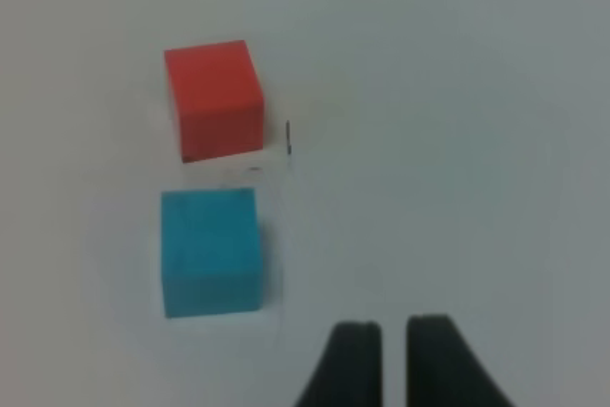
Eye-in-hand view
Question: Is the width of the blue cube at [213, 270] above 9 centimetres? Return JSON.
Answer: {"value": false}

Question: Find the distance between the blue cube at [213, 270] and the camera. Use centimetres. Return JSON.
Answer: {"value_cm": 35}

